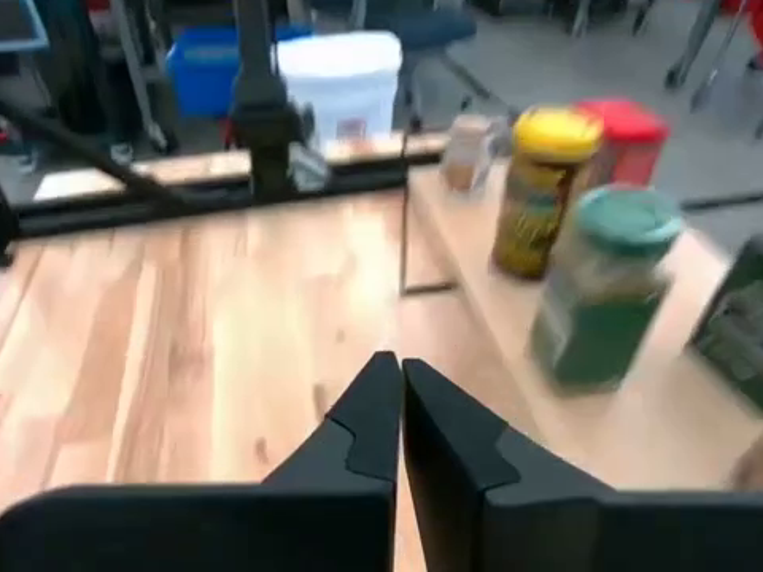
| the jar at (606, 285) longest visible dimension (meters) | 0.105 |
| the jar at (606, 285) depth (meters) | 0.233 |
